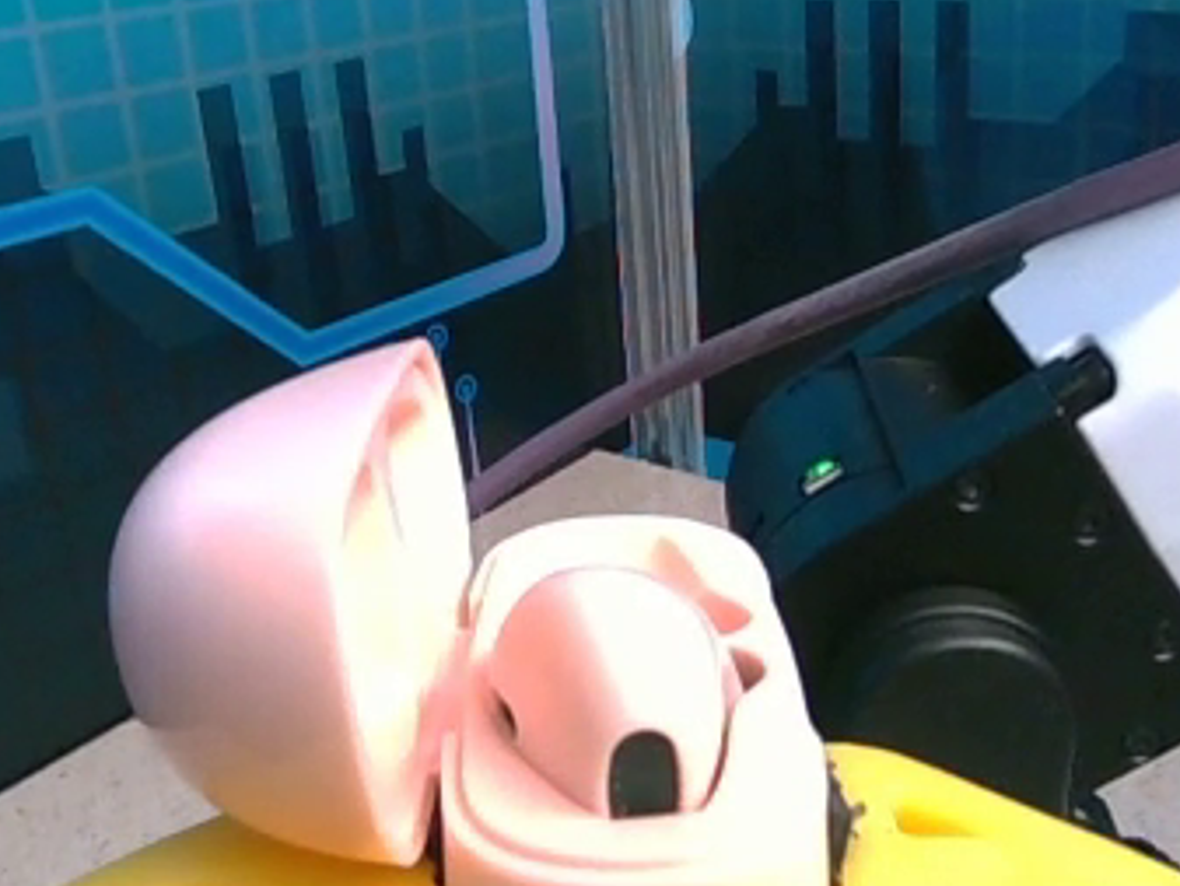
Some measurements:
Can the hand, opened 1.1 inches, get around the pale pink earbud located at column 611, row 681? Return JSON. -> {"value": true}
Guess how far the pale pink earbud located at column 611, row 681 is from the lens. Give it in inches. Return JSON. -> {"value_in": 2.7}
